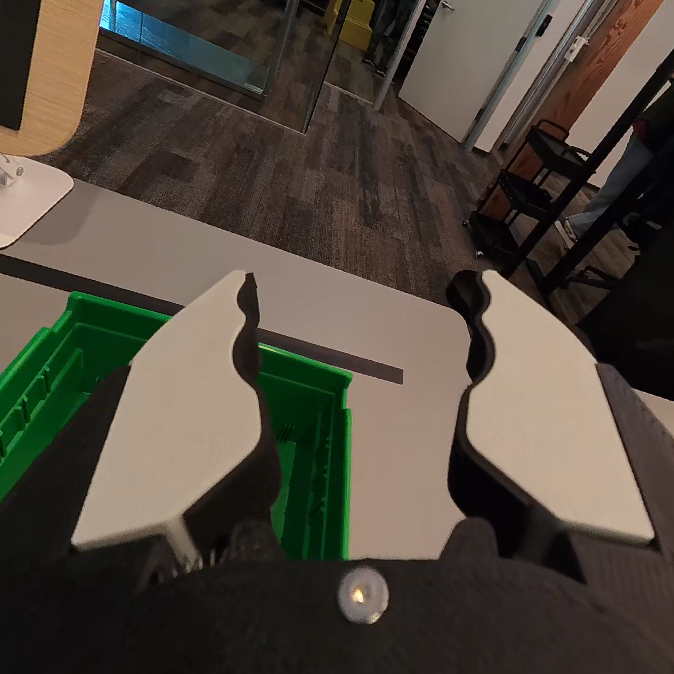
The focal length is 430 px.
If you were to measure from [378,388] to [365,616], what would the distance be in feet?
1.461

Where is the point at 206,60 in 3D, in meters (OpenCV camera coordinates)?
(-0.833, -1.841, 2.720)

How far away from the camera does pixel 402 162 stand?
2971mm

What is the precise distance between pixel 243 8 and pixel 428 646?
5.451 metres

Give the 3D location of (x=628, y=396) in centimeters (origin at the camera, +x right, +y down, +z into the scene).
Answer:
(5.6, 1.1, 7.9)

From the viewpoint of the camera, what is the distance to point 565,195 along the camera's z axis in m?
1.591

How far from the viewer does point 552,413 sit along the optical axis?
7.7cm

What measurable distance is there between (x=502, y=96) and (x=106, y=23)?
298.7 cm

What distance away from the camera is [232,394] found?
0.086 m

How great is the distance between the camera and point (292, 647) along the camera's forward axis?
0.050m

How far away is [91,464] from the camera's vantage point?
0.076 metres

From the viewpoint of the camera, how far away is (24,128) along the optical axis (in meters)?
0.338

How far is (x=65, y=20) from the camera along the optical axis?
1.009ft

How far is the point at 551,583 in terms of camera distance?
0.172ft

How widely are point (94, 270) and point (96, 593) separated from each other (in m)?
0.465

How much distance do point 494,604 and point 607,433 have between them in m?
0.039

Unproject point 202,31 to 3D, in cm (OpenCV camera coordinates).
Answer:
(-102.9, -242.6, 322.5)
